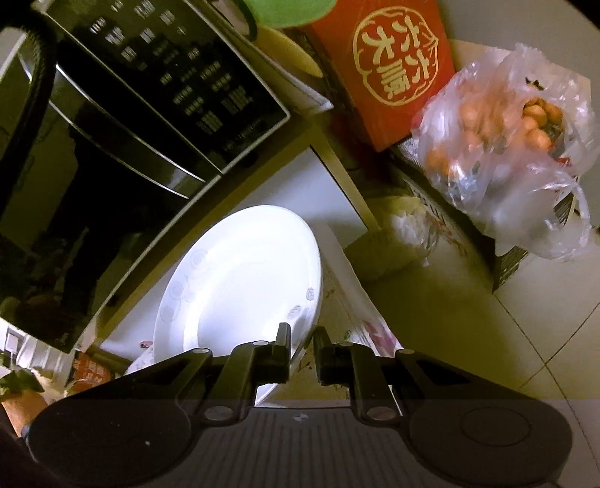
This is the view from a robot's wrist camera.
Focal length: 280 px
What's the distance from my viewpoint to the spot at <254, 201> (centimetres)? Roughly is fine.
30 centimetres
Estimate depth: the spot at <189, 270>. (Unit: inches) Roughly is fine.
8 inches
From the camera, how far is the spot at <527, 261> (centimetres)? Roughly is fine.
39 centimetres
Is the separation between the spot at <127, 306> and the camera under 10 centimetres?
nope
